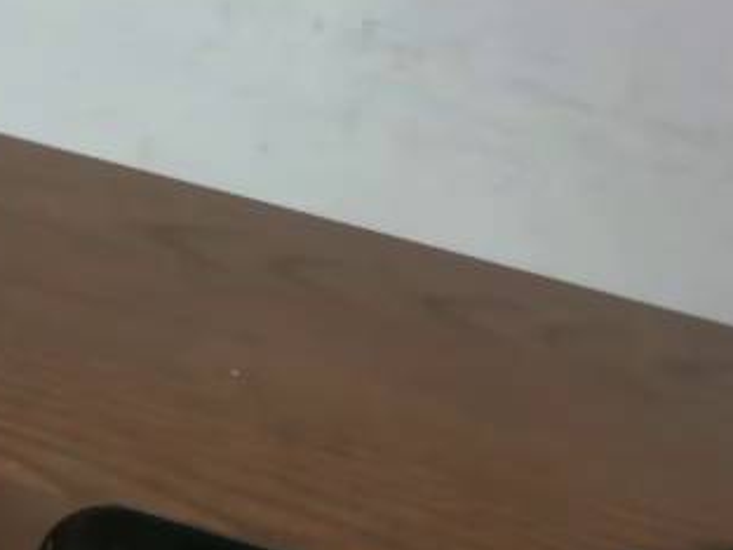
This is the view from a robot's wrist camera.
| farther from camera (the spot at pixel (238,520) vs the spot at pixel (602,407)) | the spot at pixel (602,407) |
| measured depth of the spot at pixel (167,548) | 25.2 centimetres |
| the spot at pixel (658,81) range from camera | 58.3 centimetres |
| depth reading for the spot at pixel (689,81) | 58.7 centimetres |
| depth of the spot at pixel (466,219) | 61.6 centimetres |
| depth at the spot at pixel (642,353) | 60.0 centimetres |
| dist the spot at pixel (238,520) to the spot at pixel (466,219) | 36.2 centimetres |
